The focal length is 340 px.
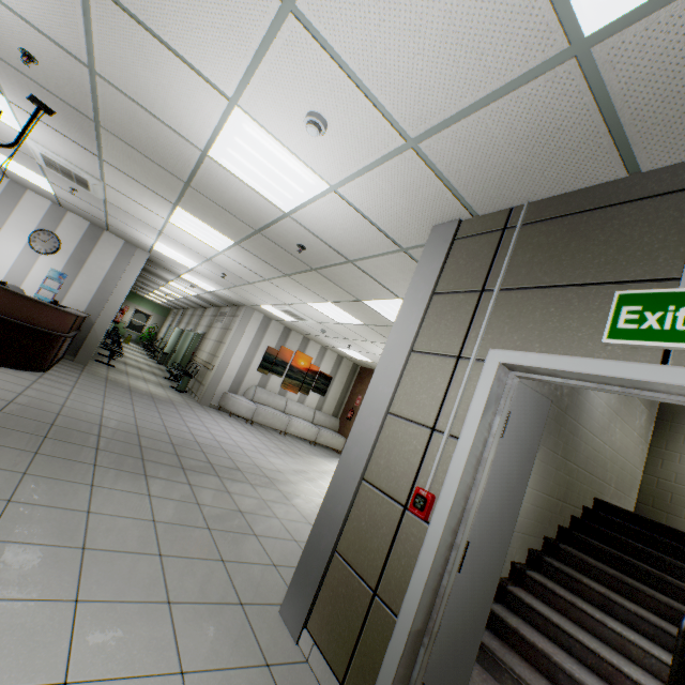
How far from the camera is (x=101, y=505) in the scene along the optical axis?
285 cm

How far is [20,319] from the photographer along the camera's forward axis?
18.1 feet

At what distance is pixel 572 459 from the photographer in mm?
4434

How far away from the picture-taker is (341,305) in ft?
21.5

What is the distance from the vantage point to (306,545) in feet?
8.34

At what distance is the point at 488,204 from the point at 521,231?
380 millimetres

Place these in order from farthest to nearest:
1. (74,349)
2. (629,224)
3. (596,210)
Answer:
(74,349) → (596,210) → (629,224)

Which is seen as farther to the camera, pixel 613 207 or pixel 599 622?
pixel 599 622

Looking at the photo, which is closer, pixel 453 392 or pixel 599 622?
pixel 453 392

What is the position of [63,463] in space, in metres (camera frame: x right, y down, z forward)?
(-2.67, 1.16, 3.28)

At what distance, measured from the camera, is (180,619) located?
2.04 m

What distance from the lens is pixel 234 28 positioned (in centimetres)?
202

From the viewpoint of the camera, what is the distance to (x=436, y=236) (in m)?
2.95

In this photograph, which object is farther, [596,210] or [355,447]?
[355,447]

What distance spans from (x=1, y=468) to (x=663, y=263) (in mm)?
4645

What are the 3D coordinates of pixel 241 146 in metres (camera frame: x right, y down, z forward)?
(-0.91, -1.76, 3.07)

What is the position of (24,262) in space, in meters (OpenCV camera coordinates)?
(-7.35, -1.84, 7.91)

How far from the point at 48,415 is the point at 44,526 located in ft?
8.57

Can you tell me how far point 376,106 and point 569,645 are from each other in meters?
4.53

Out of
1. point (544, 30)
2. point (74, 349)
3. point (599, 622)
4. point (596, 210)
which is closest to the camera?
point (544, 30)

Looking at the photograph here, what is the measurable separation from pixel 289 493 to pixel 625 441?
5.38m

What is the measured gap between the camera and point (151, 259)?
9.91 meters

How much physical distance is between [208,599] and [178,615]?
27 centimetres
